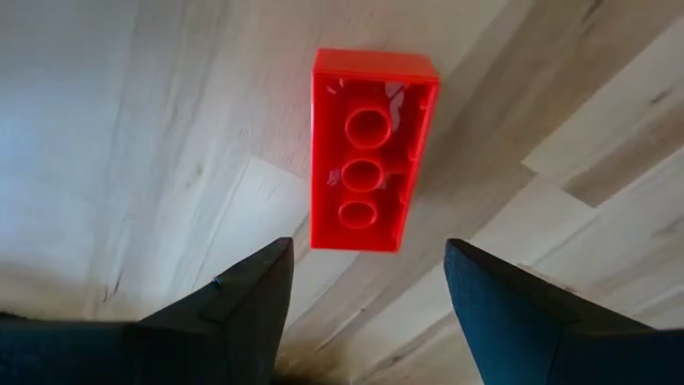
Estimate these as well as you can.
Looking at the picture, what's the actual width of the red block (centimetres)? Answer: 3.2 cm
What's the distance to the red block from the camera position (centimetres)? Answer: 9.3 cm
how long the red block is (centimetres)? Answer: 6.5 cm
